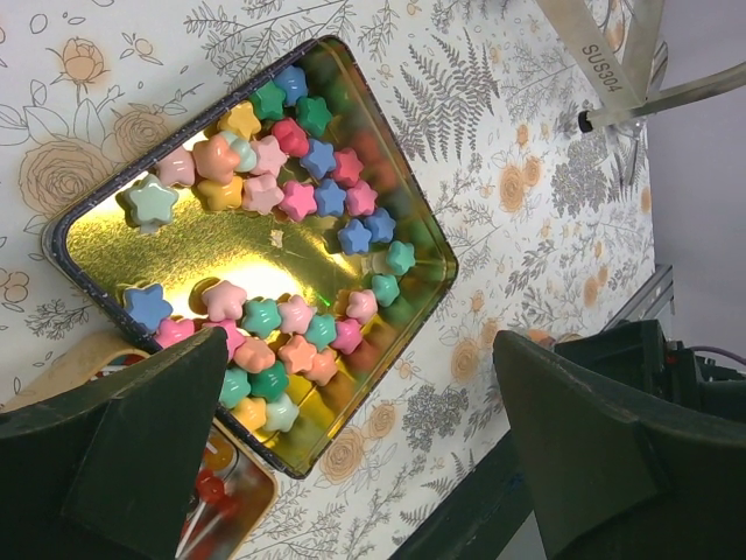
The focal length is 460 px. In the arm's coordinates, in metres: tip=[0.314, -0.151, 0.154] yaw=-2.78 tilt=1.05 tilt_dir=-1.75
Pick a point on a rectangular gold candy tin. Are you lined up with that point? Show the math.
Rectangular gold candy tin: at (273, 257)
Where the gripper would land if lowered vertically: (212, 311)
Offset right in the picture ≈ 0.044 m
Offset up in the picture ≈ 0.029 m
Picture right, in the arm's axes = (cos(yaw), sin(yaw)) = (cos(-2.78), sin(-2.78)) = (-0.935, -0.354)
Picture up, in the arm's axes = (-sin(yaw), cos(yaw)) = (0.354, -0.935)
Move = offset right × picture right + offset up × picture up = 0.044 × (-0.935, -0.354) + 0.029 × (0.354, -0.935) = (-0.031, -0.043) m
New position = tip + move = (0.314, -0.151) + (-0.031, -0.043) = (0.283, -0.194) m
Length of the move = √((-0.031)² + (-0.043)²) = 0.053 m
Lined up (within 0.02 m)? 0.053 ≥ 0.02, so no
